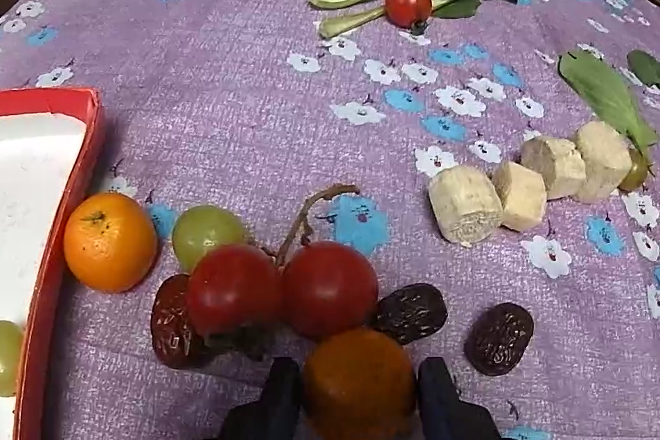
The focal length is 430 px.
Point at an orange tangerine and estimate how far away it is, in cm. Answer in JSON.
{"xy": [359, 396], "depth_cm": 10.8}
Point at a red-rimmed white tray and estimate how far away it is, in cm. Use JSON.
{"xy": [57, 223], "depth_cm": 12.1}
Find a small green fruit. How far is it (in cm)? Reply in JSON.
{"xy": [636, 169], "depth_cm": 19.6}
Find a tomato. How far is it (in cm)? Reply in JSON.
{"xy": [407, 3], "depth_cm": 24.1}
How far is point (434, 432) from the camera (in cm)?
9.4
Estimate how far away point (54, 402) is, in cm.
11.7
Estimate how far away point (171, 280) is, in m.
0.133
